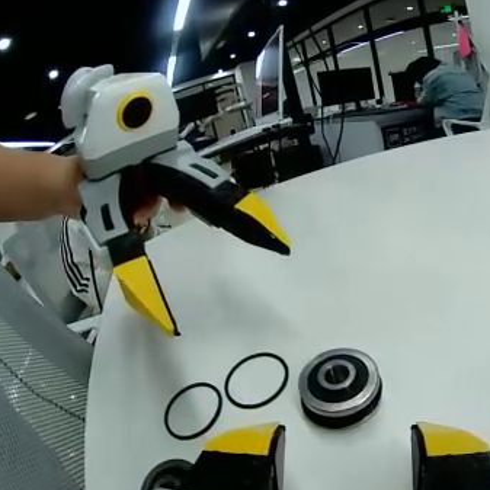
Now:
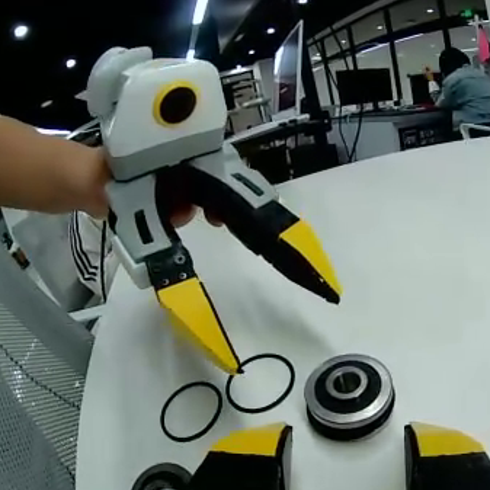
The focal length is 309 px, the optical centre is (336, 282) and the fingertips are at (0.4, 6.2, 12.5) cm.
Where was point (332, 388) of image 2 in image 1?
[323, 380]
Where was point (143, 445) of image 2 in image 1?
[149, 445]
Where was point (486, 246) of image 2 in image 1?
[467, 241]
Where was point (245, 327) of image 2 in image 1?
[237, 326]
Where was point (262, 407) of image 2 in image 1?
[260, 403]
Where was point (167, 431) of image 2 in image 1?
[171, 430]
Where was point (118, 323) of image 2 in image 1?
[114, 330]
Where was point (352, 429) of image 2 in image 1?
[344, 417]
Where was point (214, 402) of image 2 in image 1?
[214, 400]
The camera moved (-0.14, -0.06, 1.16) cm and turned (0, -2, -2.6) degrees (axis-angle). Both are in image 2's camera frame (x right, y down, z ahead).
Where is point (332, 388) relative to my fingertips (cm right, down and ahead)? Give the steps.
Match in image 1: (323, 380)
Lens distortion: small
With the camera's turn undone = (323, 380) rotated by (0, 2, 2.6) degrees = (329, 379)
Shift in y = 379 − 388 = -9 px, too small to triangulate
Depth ≈ 13.3 cm
Right of the camera ≈ -0.2 cm
Down from the camera ≈ 4.8 cm
From the fingertips = (right, down, depth) − fingertips = (-0.2, 4.8, 13.3) − (0.4, 6.2, 12.5) = (-0.6, -1.4, 0.8) cm
Between the fingers? maybe
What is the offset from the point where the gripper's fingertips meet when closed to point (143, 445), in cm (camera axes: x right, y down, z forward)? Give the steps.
Match in image 1: (149, 445)
Lens distortion: significant, but it mostly cancels in the depth
With the camera's turn undone = (149, 445) rotated by (0, 2, 2.6) degrees = (156, 433)
Shift in x = 156 − 143 = 13 px
Pixels from centre = 156 − 336 = -180 px
Depth = (focal length × move right − pixels from centre × move ahead) / shift = (309 × (-0.14) − (-180) × 1.16) / 13 = (-43.26 − (-208.8)) / 13 = 165.54 / 13 = 12.7 cm
Right of the camera ≈ -10.5 cm
Down from the camera ≈ 8.9 cm
From the fingertips = (right, down, depth) − fingertips = (-10.5, 8.9, 12.7) − (0.4, 6.2, 12.5) = (-10.9, 2.7, 0.2) cm
Between the fingers? no
